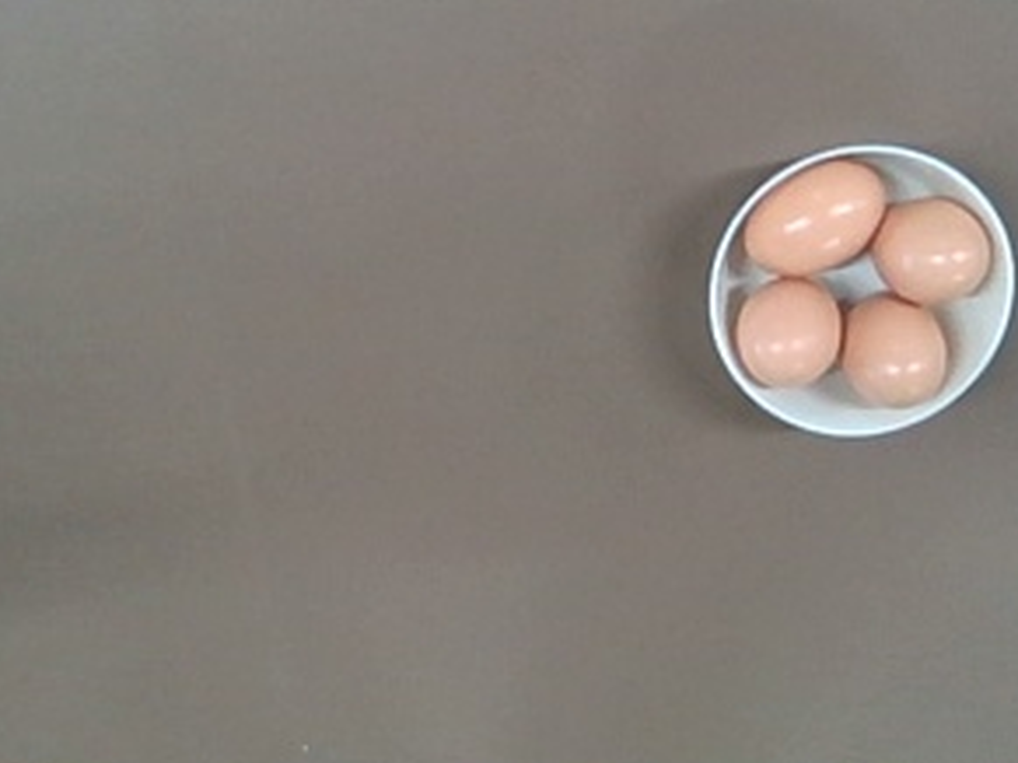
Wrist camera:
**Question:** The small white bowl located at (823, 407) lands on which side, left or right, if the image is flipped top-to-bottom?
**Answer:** right

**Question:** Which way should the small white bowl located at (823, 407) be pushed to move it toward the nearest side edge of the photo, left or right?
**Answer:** right

